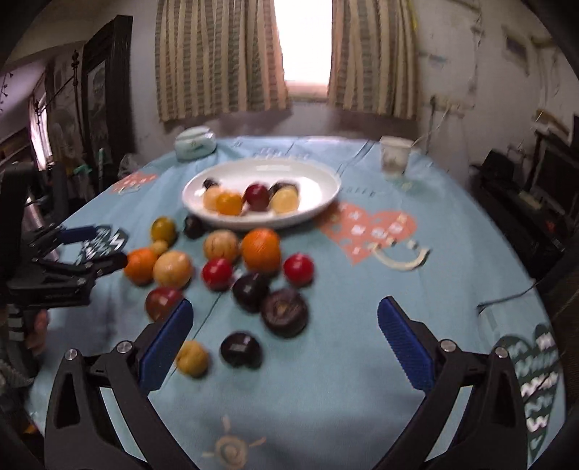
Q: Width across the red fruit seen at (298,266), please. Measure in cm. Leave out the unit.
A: 2.9
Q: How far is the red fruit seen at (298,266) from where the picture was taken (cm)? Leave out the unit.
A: 20.4
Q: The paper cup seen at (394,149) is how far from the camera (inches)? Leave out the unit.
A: 15.5
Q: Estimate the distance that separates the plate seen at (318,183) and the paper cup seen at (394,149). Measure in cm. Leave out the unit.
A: 18.6
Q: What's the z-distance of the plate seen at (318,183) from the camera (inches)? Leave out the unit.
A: 15.2
